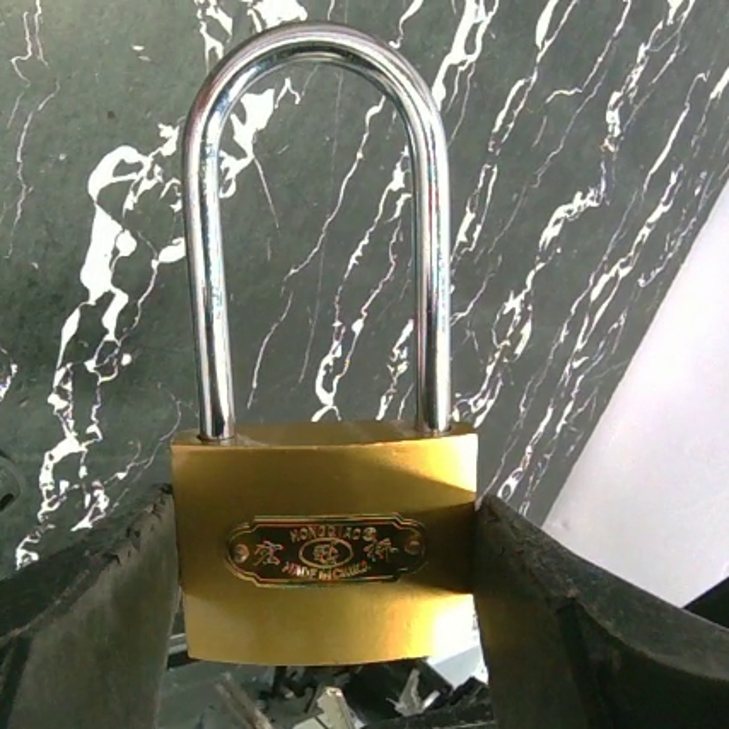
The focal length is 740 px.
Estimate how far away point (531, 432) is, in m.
0.571
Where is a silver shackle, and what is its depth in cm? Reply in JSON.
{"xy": [306, 41], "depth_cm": 12.0}
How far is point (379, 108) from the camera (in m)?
0.295
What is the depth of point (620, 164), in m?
0.460
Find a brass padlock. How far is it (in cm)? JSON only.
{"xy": [321, 507], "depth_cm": 13.8}
